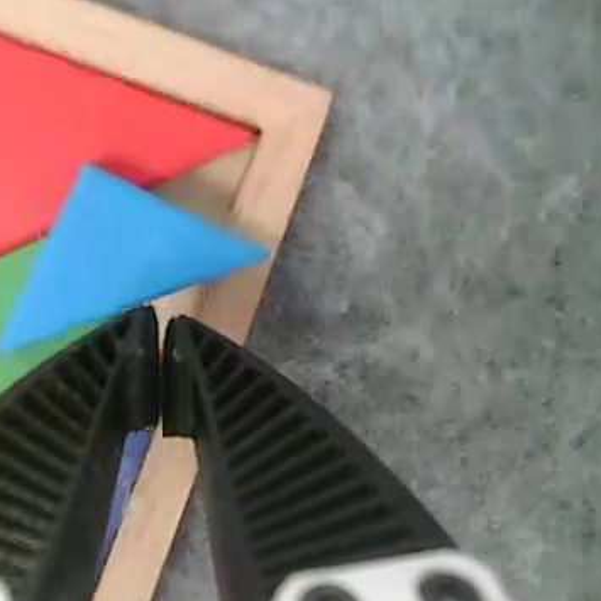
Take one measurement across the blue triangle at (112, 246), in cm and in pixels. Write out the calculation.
Actual span ≈ 2.4 cm
Endpoints: (85, 168), (134, 306)
Apparent span = √((134 − 85)² + (306 − 168)²) = 146 px
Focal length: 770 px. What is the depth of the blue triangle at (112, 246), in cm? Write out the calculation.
Distance from the camera = focal length × actual span ÷ apparent span = 770 × 2.4 ÷ 146 = 12.7 cm
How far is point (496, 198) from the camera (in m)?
0.149
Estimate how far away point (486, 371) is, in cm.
15.2
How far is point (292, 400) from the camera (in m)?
0.103
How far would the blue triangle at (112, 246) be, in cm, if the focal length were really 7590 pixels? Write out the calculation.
Distance from the camera = focal length × actual span ÷ apparent span = 7590 × 2.4 ÷ 146 = 124.8 cm
